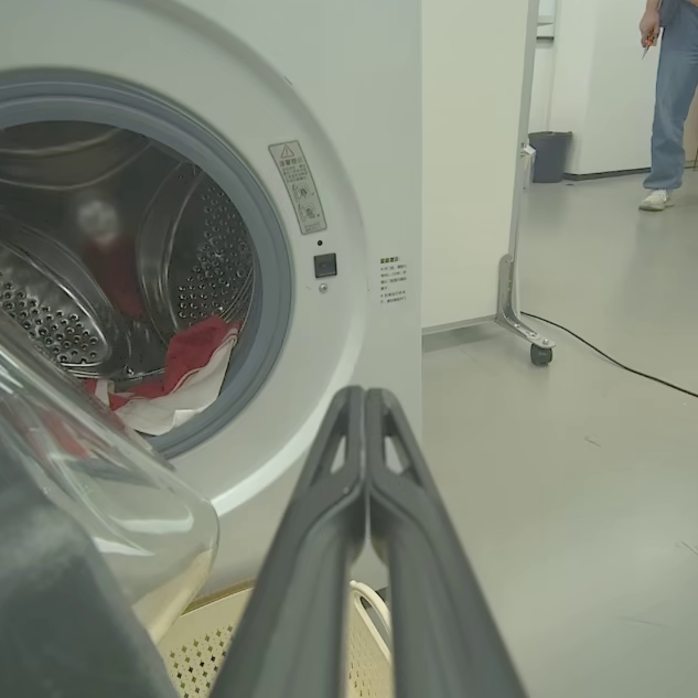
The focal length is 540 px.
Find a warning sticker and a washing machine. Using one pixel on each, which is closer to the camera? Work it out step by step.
Warning sticker: at (288, 154), depth ≈ 40.9 cm
Washing machine: at (13, 57), depth ≈ 32.9 cm
Depths: 32.9 < 40.9
Closer: washing machine
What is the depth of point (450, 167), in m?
1.08
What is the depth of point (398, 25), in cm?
37.6
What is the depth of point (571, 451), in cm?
96.9
